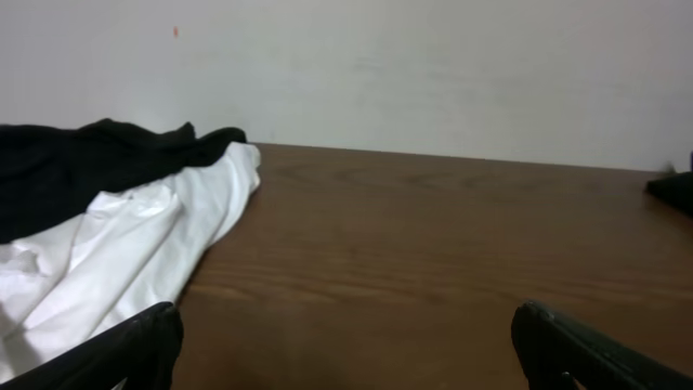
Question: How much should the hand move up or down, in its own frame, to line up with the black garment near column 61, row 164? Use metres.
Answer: 0.065 metres down

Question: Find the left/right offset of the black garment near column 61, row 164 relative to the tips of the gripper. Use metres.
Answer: 0.317 metres to the left

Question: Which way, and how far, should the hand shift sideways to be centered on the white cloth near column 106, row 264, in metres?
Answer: 0.191 metres to the left

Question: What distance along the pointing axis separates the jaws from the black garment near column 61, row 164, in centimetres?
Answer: 28.7 centimetres

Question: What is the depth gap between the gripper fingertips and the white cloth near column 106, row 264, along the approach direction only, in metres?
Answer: 0.151 metres

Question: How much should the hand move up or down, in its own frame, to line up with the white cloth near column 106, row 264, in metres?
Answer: 0.098 metres down

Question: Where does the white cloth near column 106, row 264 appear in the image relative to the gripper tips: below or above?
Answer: above

